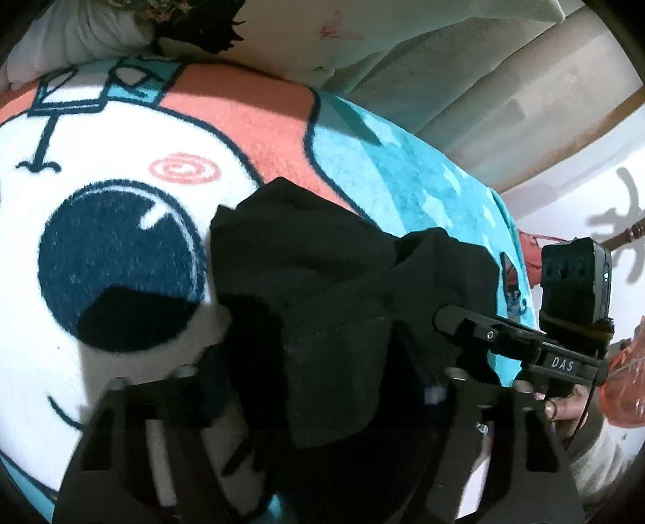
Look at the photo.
(1) depth of the cartoon blanket seen at (133, 133)
I need it in mm.
Solution: 113 millimeters
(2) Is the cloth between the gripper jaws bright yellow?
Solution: No, that cloth is black.
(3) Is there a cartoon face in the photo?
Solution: Yes, a cartoon face is printed on the fabric.
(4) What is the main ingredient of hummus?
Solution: Chickpeas
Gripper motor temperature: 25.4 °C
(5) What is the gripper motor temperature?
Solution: The gripper motor temperature is 25.4 °C.
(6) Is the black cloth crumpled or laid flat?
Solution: Crumpled
